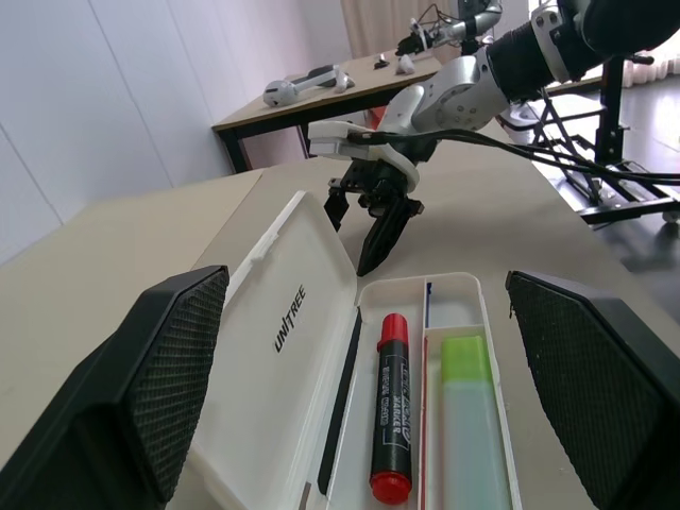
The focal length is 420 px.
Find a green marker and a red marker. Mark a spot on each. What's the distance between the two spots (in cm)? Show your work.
Green marker: at (465, 424), depth ≈ 20.4 cm
Red marker: at (392, 421), depth ≈ 20.8 cm
Difference in the image plane ≈ 3.5 cm
Depth difference = 20.8 − 20.4 = 0.4 cm
Total distance = √(difference in the image plane² + depth difference²) = √(3.5² + 0.4²) = 3.5 cm
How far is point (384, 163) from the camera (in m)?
0.37
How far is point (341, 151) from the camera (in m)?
0.37
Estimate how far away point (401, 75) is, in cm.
135.8
